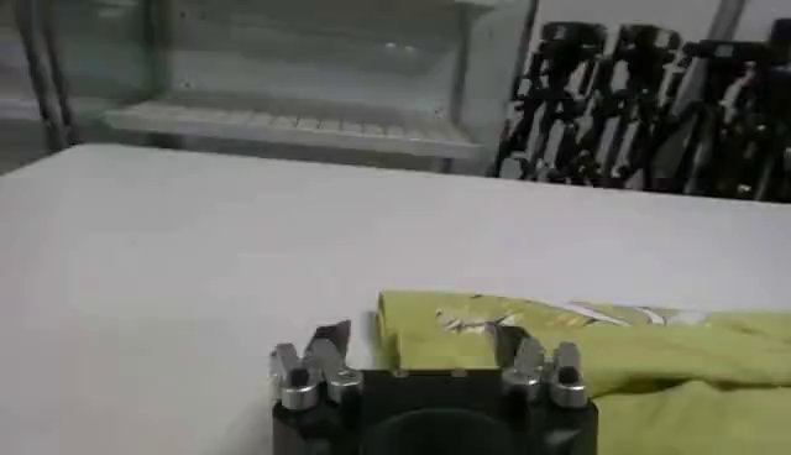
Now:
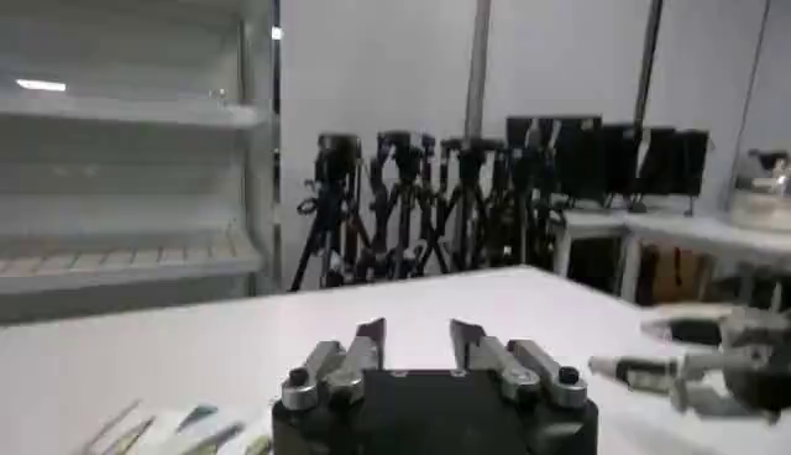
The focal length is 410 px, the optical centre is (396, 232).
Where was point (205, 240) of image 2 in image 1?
[414, 121]
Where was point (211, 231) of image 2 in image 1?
[422, 115]
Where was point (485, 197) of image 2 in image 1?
[726, 120]
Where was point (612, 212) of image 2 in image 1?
out of view
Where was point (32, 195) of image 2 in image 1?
[284, 61]
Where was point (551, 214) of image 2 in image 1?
out of view
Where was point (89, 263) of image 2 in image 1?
[333, 128]
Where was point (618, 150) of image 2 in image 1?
out of view
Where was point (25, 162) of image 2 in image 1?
[282, 29]
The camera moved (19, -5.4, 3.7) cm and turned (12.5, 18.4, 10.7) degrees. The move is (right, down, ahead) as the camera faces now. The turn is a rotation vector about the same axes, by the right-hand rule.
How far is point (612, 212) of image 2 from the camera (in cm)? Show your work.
Match in image 1: out of view, so can't triangulate
Depth by eye ≈ 197.6 cm
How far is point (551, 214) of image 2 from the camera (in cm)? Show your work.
Match in image 1: out of view, so can't triangulate
Depth by eye ≈ 152.9 cm
